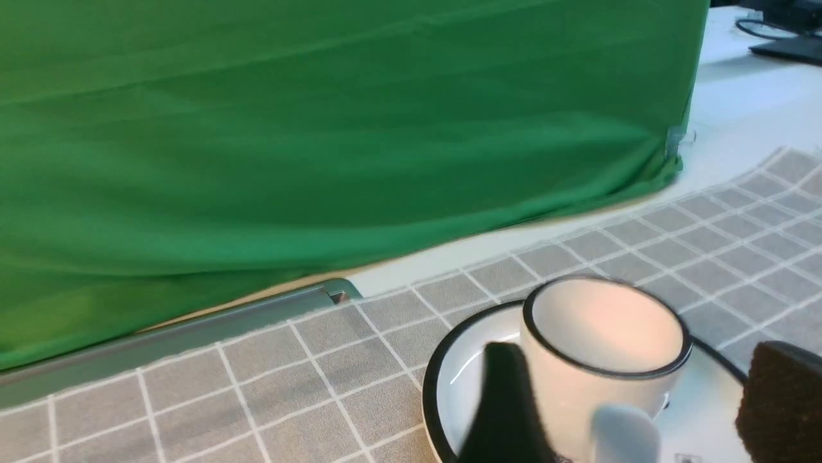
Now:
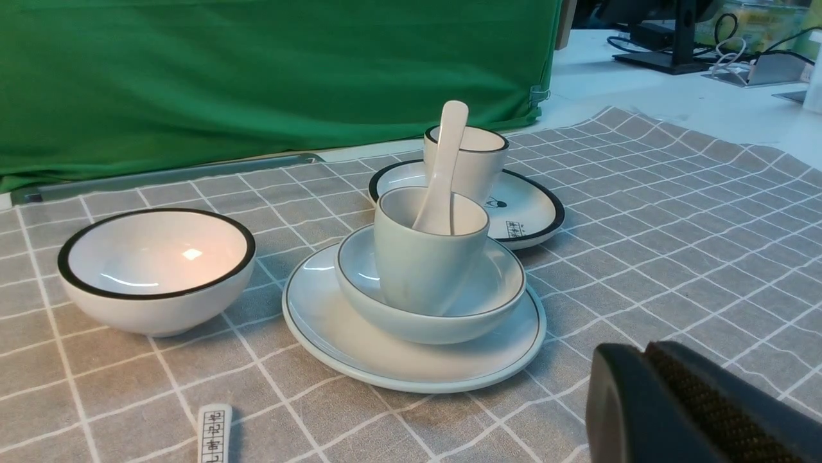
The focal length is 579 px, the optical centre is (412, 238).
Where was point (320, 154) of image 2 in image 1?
[354, 279]
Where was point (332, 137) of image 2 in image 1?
[371, 251]
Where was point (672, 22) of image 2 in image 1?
out of view
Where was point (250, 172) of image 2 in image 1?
[239, 338]
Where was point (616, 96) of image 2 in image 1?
[776, 116]
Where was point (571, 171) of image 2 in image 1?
[755, 289]
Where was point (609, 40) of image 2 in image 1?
[737, 23]
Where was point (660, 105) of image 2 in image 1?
out of view
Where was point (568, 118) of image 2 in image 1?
[721, 165]
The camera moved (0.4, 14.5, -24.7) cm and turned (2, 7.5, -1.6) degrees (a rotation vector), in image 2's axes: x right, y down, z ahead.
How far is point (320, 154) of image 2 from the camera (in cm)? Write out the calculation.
In image 1: (354, 279)
Lens distortion: small
Without the rotation = (354, 279) rotated by (-2, -7.5, 1.6) degrees = (274, 298)
Disparity in y = 298 − 154 = 144 px
Pixels from centre = 298 − 238 = 60 px
Depth = (focal length × move down − pixels from centre × move ahead) / disparity = (579 × 14.5 − 60 × (-24.7)) / 144 = (8395.5 − (-1482)) / 144 = 9877.5 / 144 = 68.6 cm
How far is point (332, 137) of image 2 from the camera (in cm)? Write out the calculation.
In image 1: (371, 251)
Lens distortion: small
Without the rotation = (371, 251) rotated by (-2, -7.5, 1.6) degrees = (293, 269)
Disparity in y = 269 − 137 = 132 px
Pixels from centre = 269 − 238 = 31 px
Depth = (focal length × move down − pixels from centre × move ahead) / disparity = (579 × 14.5 − 31 × (-24.7)) / 132 = (8395.5 − (-765.7)) / 132 = 9161.2 / 132 = 69.4 cm
